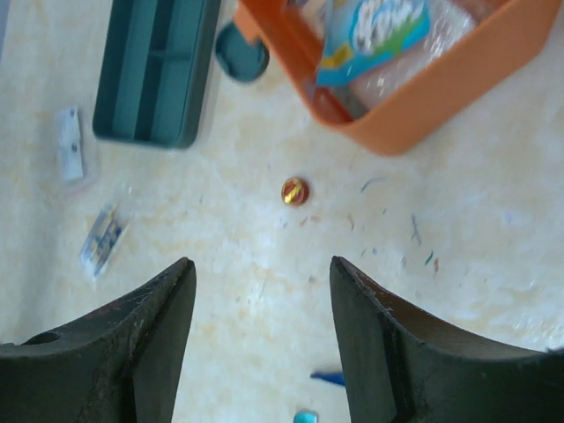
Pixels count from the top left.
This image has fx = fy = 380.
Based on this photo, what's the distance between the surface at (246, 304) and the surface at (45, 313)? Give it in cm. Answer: 35.4 centimetres
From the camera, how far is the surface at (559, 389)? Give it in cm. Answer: 3.8 centimetres
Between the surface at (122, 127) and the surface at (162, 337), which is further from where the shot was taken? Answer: The surface at (122, 127)
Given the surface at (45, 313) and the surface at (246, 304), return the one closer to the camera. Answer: The surface at (246, 304)
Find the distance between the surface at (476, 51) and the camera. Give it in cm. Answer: 20.7 centimetres
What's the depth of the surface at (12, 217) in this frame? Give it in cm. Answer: 60.0 centimetres
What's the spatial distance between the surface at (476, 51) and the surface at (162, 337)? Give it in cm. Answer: 21.1 centimetres
